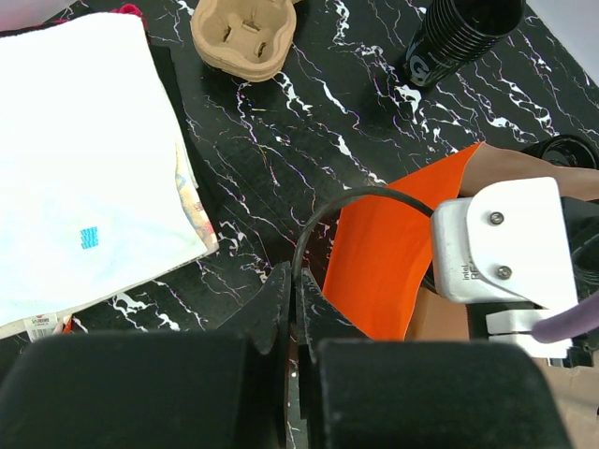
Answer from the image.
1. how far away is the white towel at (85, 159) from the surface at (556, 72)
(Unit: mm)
658mm
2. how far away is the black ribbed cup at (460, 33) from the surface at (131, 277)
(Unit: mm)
432mm
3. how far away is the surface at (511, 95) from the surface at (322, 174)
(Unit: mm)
316mm
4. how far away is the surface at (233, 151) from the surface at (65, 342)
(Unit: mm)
434mm
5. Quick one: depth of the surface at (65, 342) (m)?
0.033m
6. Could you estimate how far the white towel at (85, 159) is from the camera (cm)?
37.2cm
